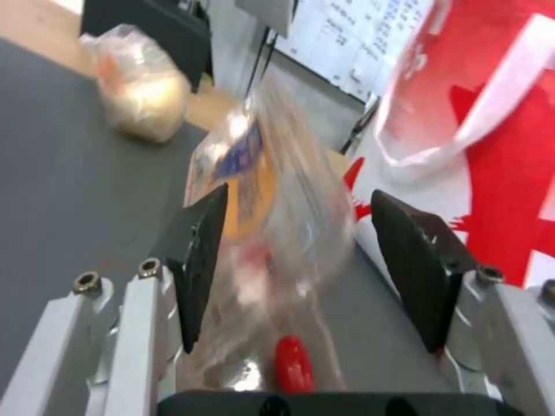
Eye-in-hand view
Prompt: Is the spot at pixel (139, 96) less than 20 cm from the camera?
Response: Nope

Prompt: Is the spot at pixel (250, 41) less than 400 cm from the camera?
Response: Yep

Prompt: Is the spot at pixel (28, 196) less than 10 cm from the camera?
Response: Nope

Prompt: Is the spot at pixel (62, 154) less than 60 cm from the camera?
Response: Yep

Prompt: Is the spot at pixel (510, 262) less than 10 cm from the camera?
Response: Nope

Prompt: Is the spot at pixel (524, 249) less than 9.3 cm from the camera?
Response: Nope

